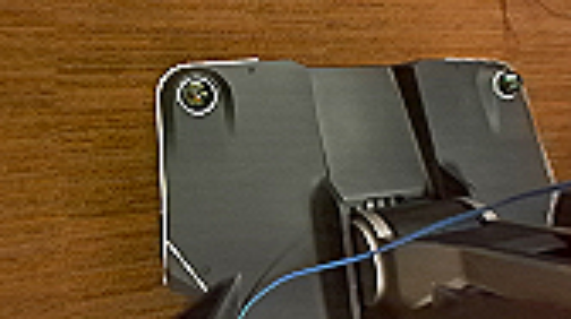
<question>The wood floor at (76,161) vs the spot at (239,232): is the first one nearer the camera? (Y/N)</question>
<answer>N</answer>
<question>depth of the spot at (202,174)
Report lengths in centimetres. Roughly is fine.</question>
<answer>about 42 cm</answer>
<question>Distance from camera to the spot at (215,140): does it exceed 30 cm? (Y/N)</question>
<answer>Y</answer>
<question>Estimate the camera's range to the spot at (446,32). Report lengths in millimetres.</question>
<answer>about 808 mm</answer>
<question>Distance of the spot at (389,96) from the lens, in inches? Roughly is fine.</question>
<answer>about 21 in</answer>
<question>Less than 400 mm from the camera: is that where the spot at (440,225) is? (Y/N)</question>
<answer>Y</answer>
